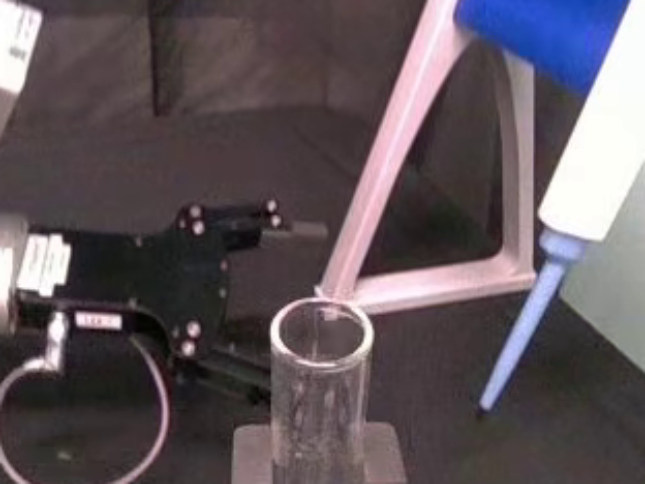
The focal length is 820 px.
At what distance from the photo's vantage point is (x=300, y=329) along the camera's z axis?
5.58 inches

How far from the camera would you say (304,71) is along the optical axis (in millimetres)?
862

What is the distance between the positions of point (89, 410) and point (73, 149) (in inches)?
13.34

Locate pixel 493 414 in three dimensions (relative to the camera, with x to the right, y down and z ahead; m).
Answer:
(0.099, 0.101, 0.497)

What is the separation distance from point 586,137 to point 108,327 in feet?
0.736

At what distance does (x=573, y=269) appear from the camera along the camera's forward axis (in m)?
1.026

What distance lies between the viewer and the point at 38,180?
674 mm

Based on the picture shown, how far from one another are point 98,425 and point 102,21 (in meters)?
0.426

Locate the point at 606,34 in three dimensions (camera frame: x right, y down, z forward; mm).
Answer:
(125, -92, 366)

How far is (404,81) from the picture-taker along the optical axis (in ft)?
1.616

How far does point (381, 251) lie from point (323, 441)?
1.627 feet

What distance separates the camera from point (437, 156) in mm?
934

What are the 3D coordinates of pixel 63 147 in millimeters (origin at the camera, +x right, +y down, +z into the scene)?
(-239, -87, 729)

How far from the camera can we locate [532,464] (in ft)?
1.535

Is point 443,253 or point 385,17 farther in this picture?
point 385,17

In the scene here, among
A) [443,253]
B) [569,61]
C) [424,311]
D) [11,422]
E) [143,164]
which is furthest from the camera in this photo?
[143,164]

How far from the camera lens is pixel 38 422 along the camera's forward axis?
0.444 metres

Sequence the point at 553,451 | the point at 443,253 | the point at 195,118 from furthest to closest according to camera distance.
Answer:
the point at 195,118 > the point at 443,253 > the point at 553,451

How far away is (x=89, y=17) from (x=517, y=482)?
537 millimetres

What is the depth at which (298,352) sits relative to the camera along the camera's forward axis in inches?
5.64

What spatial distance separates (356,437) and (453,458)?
342 mm

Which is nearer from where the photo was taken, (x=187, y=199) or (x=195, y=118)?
(x=187, y=199)

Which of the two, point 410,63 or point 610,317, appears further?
point 610,317
